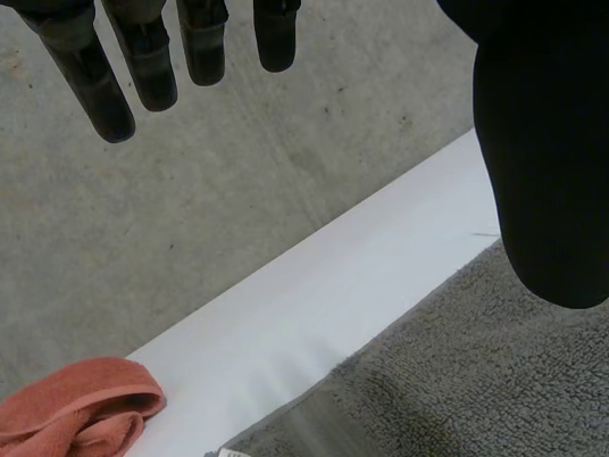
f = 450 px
Pixel (238, 53) is how far from the camera in cm? Roughly is fine. Spell it out.
Answer:
sixty-five centimetres
Is it pixel (606, 387) or pixel (65, 86) that's closer to the camera?
Answer:
pixel (606, 387)
Need the closer of pixel (390, 292) and pixel (243, 161) to the camera.
Answer:
pixel (390, 292)
Is pixel (385, 289) or pixel (422, 339) the nearer one?
Answer:
pixel (422, 339)
Please compute the straight-line distance between pixel (606, 387) and pixel (385, 289). [cm] Roughly is fine. Spell it out.
Answer:
twenty centimetres
